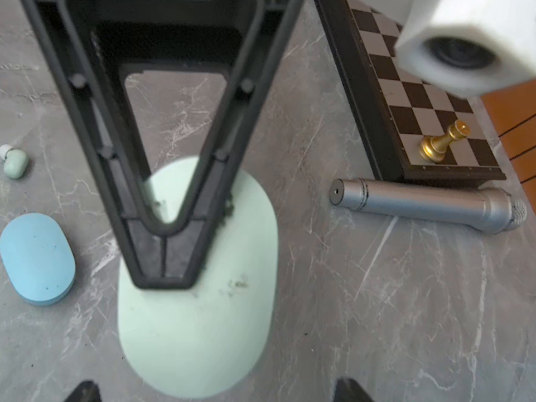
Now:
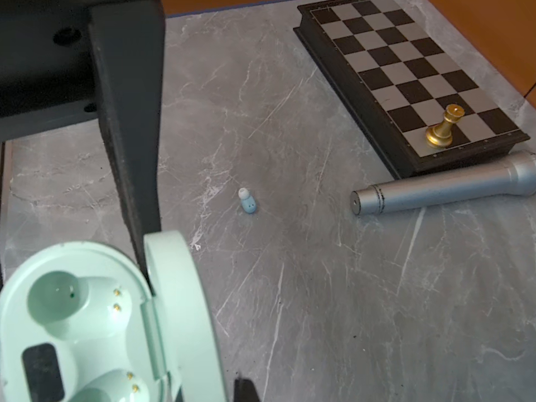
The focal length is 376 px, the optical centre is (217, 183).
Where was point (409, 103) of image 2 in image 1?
[411, 105]
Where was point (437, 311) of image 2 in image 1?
[388, 326]
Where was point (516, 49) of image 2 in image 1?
[506, 90]
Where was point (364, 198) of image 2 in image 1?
[348, 189]
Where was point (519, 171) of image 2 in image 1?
[493, 207]
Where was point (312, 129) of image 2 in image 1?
[306, 98]
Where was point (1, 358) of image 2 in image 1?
moved
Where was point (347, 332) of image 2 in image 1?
[299, 327]
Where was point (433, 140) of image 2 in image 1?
[427, 151]
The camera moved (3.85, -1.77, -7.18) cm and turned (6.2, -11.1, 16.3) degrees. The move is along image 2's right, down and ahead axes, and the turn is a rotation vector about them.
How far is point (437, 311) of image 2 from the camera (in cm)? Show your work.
Match in image 1: (388, 326)
Lens distortion: small, but non-square pixels can throw off triangulation
Estimated depth ≈ 36.6 cm
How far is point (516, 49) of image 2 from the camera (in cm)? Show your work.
Match in image 1: (506, 90)
Lens distortion: small, but non-square pixels can throw off triangulation
Estimated depth ≈ 56.2 cm
